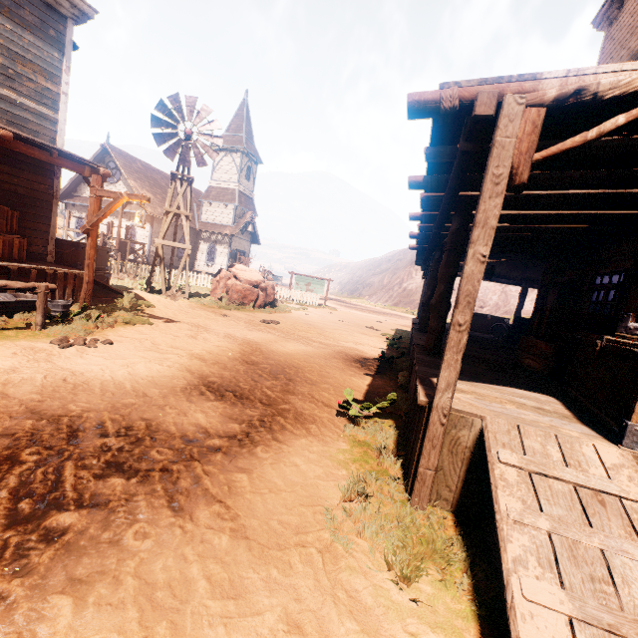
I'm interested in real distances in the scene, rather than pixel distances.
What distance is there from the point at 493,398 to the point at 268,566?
2.69m

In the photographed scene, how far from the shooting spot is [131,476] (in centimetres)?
268

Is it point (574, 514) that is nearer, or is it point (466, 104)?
point (574, 514)

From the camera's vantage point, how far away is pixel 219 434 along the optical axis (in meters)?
3.59

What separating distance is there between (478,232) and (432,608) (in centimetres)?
262

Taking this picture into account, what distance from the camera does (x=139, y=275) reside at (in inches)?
781

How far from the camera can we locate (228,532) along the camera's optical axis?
7.45 feet

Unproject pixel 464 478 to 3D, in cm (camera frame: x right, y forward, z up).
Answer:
(129, 285, -143)

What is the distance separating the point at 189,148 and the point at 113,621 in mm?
15754

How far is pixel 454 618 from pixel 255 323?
10.3 meters

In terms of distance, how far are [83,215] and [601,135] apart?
36841mm

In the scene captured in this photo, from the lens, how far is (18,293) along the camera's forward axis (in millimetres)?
7266

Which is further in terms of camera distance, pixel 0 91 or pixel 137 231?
pixel 137 231

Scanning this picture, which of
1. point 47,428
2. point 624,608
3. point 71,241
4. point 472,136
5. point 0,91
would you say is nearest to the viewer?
point 624,608

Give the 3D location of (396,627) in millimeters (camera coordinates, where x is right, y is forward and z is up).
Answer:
(442, 1824, -1764)

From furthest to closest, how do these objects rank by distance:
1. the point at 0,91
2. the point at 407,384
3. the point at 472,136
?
the point at 0,91 > the point at 407,384 > the point at 472,136

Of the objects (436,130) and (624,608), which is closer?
(624,608)

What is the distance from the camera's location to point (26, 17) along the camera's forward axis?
794 cm

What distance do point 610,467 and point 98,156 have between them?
36.5m

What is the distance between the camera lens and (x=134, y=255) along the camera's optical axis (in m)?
28.0

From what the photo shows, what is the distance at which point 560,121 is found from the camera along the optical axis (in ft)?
10.1

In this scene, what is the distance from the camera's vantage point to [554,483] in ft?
7.46

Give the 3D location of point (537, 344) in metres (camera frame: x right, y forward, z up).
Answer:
(3.89, 5.68, -0.45)
